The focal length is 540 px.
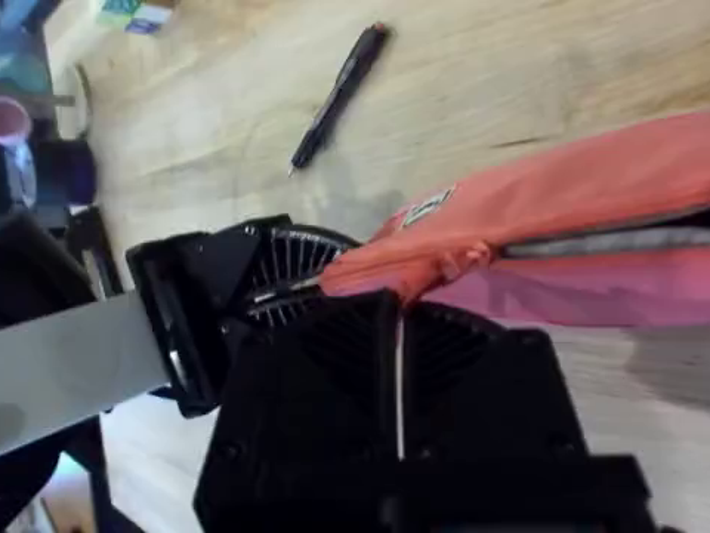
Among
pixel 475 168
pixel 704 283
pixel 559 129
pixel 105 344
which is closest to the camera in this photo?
pixel 704 283

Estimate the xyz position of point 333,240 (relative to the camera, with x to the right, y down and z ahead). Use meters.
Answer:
(-0.011, -0.014, 0.283)

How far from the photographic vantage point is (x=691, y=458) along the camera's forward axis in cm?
24.4

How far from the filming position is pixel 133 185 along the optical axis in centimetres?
68.4

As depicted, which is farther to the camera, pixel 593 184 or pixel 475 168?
pixel 475 168

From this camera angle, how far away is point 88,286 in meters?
0.331

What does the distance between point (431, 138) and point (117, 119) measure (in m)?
0.512

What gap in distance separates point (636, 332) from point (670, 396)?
33 millimetres

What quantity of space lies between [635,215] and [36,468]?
331 millimetres

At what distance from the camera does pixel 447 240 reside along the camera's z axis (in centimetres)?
21.3

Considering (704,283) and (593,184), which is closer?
(704,283)

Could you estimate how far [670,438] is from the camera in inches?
9.82

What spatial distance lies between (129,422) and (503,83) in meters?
0.732

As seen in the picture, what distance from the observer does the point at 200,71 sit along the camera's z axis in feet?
1.735

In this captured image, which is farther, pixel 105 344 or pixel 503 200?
pixel 105 344

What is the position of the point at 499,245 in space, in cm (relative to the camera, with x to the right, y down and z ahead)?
(5.5, -0.8, 20.4)

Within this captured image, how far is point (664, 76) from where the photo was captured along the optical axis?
230mm

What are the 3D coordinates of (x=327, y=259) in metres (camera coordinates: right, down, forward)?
(-0.014, -0.004, 0.290)

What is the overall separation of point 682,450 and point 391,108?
0.255 meters

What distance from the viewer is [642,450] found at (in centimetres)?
26.1

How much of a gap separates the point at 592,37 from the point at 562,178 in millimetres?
92

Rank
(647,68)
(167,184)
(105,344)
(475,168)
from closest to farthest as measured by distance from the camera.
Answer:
1. (647,68)
2. (105,344)
3. (475,168)
4. (167,184)

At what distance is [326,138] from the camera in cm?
40.6
